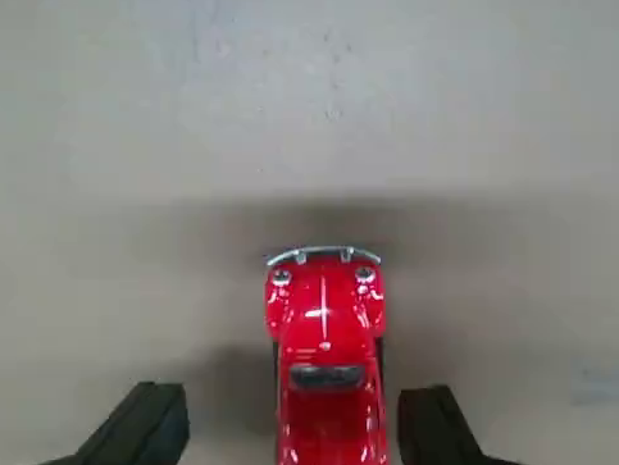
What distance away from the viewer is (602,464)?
20.4 cm

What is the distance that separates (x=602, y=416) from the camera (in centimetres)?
20.1

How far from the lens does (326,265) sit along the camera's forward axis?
18.1 centimetres

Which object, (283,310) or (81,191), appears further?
(81,191)

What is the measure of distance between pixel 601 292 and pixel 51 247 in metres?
0.22

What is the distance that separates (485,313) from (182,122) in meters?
0.14

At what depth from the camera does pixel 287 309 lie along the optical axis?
0.570 ft

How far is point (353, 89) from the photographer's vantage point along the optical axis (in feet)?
0.61

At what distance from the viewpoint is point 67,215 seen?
0.20 m

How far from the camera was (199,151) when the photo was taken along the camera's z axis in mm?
193

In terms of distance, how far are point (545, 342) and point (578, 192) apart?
0.203 feet

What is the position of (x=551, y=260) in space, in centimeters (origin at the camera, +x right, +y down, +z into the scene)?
(9.6, 1.1, 19.3)

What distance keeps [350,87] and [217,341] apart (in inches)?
4.49

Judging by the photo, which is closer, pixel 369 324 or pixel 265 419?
pixel 369 324

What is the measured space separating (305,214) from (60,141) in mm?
99

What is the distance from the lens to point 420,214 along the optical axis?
193 mm

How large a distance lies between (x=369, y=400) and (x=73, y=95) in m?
0.16

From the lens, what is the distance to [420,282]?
197 mm

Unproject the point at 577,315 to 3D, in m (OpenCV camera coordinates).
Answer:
(0.109, 0.034, 0.195)

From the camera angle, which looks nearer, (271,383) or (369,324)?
(369,324)

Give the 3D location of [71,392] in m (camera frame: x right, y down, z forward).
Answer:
(-0.101, 0.068, 0.211)
